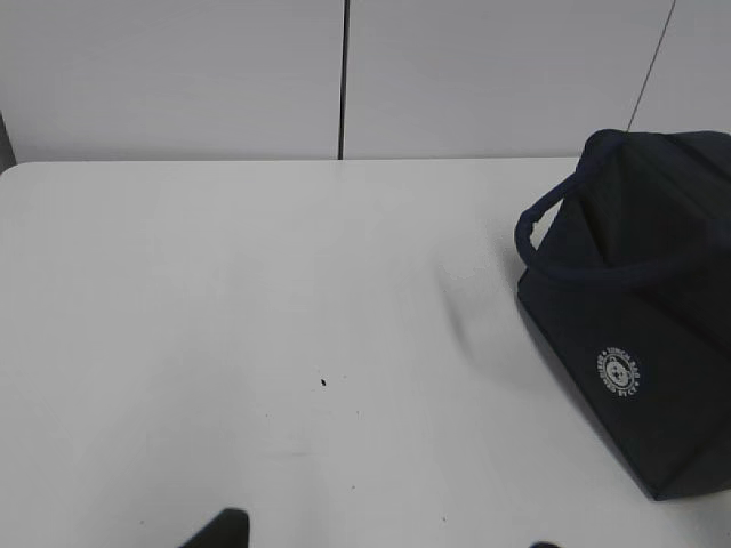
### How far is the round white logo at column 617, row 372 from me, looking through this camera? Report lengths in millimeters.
Approximately 376 millimeters.

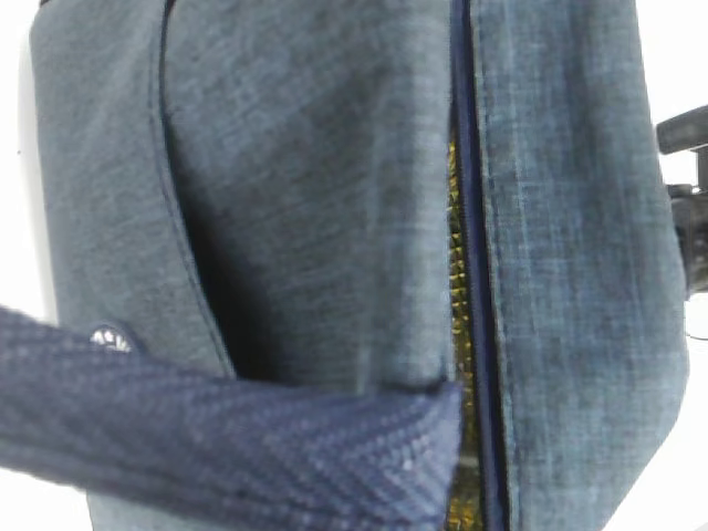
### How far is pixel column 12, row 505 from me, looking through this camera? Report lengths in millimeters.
Approximately 280 millimeters.

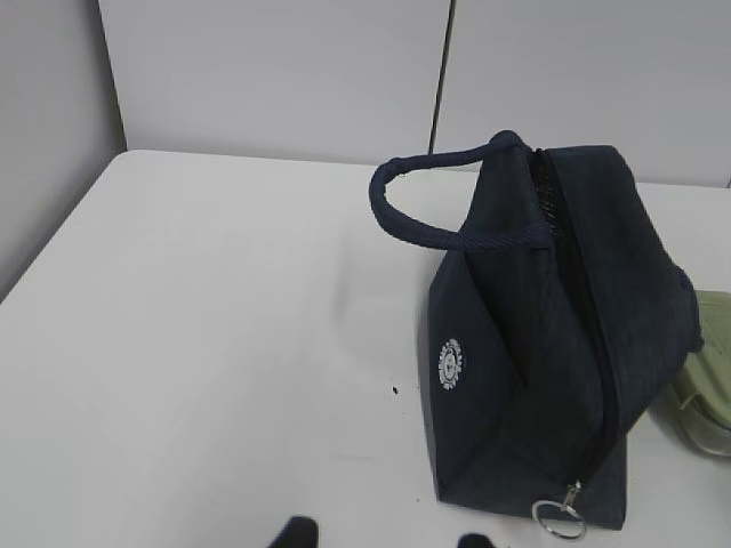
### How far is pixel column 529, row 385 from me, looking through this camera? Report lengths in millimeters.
Approximately 331 millimeters.

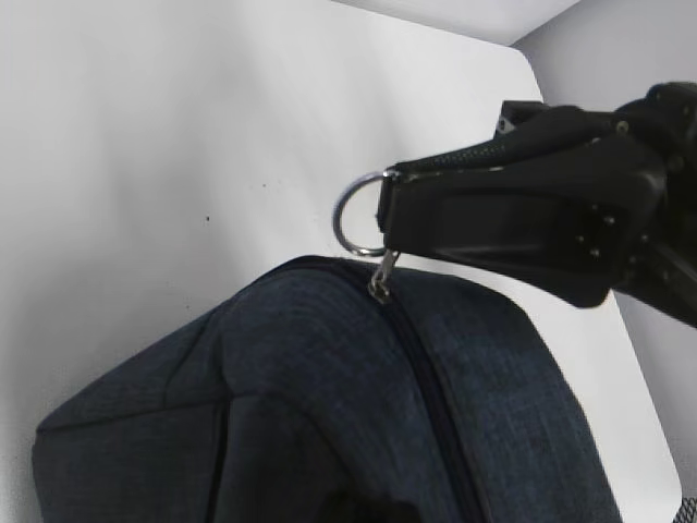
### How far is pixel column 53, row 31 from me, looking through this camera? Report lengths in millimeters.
Approximately 373 millimeters.

